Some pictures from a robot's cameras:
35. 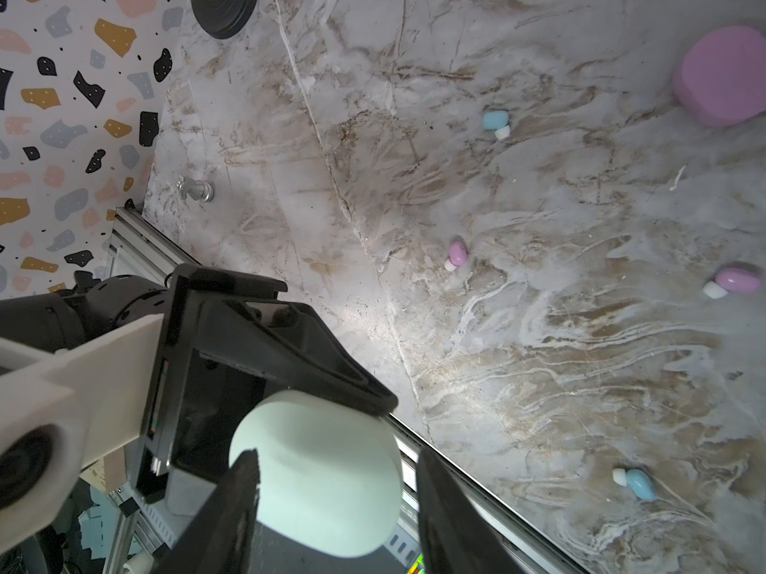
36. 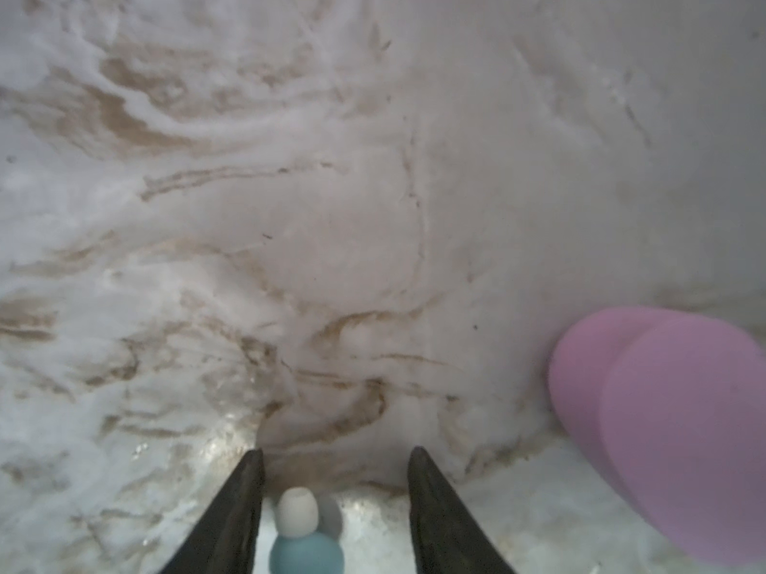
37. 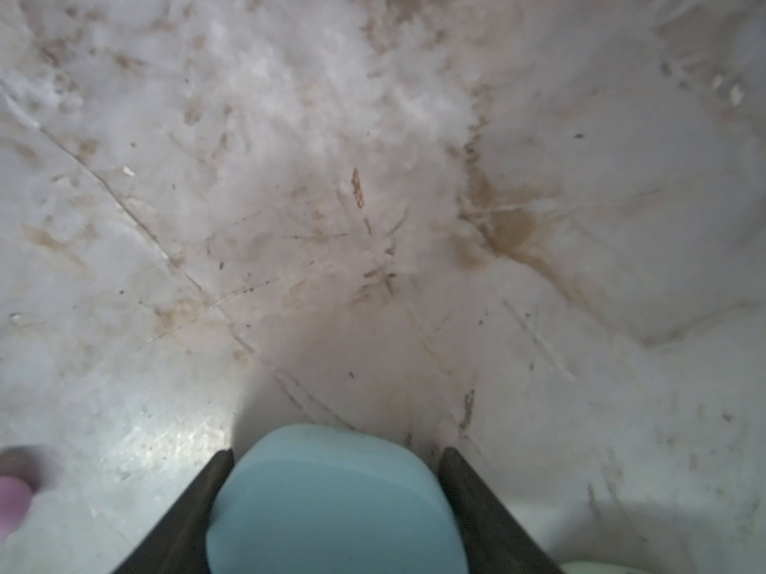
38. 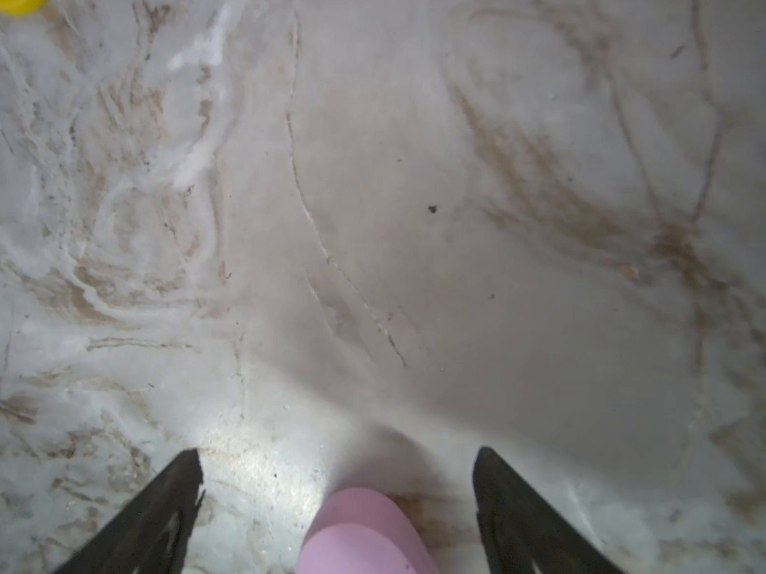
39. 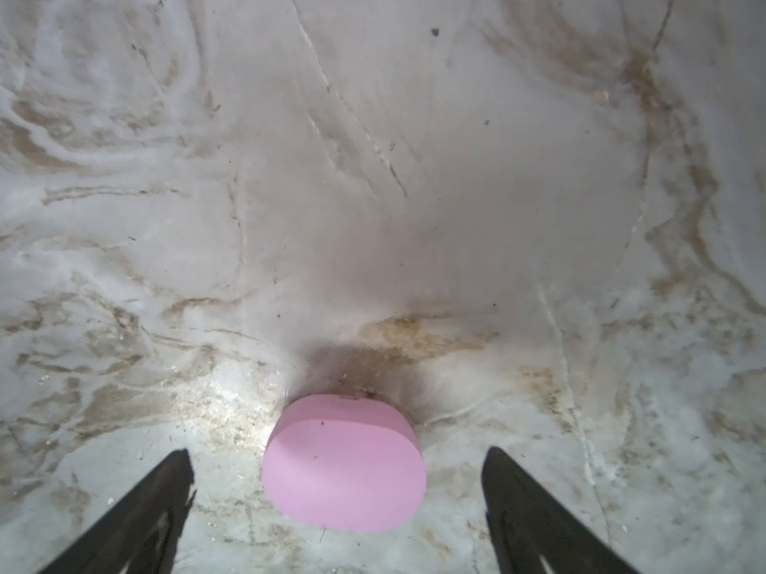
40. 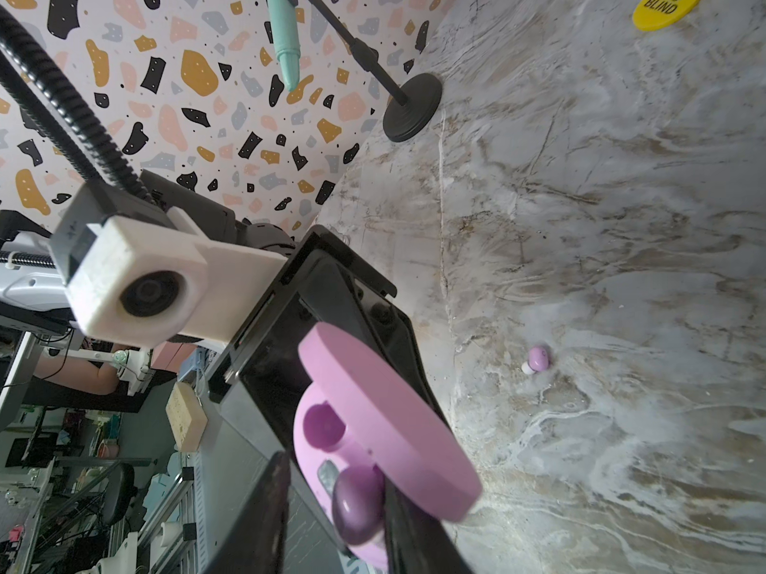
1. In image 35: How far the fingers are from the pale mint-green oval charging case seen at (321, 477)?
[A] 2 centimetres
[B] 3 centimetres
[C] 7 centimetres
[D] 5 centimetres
[A]
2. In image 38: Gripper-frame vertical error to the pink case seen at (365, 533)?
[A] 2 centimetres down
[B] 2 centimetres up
[A]
